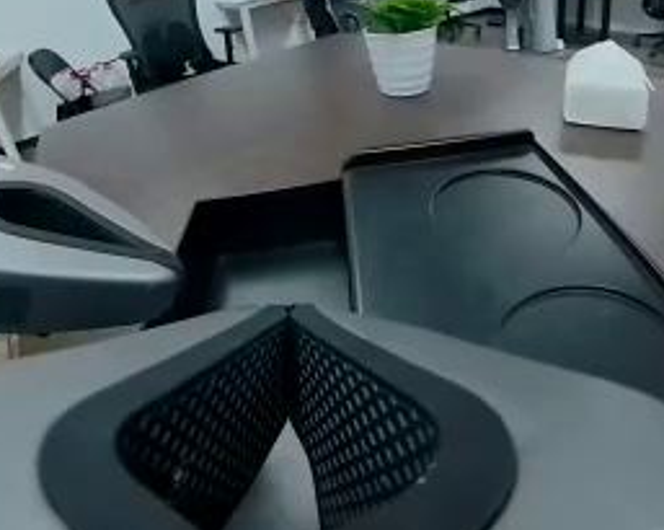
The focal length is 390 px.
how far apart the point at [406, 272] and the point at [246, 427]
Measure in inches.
~4.4 in
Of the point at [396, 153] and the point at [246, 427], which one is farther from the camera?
The point at [396, 153]
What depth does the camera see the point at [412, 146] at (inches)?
~10.1 in
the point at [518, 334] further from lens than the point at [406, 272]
No
